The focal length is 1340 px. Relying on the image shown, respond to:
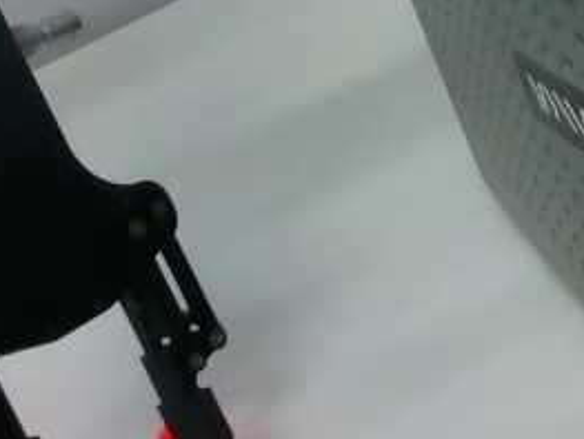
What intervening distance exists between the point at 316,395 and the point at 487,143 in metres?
0.099

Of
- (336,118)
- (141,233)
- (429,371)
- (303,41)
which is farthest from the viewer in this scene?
(303,41)

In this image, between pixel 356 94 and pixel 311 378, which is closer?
pixel 311 378

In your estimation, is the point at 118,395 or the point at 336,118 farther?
the point at 336,118

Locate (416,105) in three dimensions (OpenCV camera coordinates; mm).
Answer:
(52, -48, 560)

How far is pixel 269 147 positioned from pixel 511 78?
23.3cm

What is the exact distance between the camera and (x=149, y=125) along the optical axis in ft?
2.094

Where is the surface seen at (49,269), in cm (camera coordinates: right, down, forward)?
(-6.0, 1.2, 34.0)

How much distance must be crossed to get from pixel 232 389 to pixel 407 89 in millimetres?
174

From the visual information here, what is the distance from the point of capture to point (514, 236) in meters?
0.465

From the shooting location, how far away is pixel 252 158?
577mm

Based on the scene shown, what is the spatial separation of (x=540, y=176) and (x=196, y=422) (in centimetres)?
12.4

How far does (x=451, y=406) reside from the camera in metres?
0.412

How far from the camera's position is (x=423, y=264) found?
18.62 inches

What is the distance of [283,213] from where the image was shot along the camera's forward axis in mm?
534

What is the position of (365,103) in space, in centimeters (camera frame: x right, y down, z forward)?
(3.2, -5.0, 57.8)

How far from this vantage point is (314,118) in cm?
58.4

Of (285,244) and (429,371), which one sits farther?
(285,244)

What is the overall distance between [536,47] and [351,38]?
313 millimetres

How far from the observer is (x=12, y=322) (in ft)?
1.096

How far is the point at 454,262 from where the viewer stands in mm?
467

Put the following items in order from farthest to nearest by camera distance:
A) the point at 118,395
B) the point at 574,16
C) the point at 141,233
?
the point at 118,395 > the point at 141,233 > the point at 574,16

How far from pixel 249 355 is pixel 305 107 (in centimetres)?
15.9
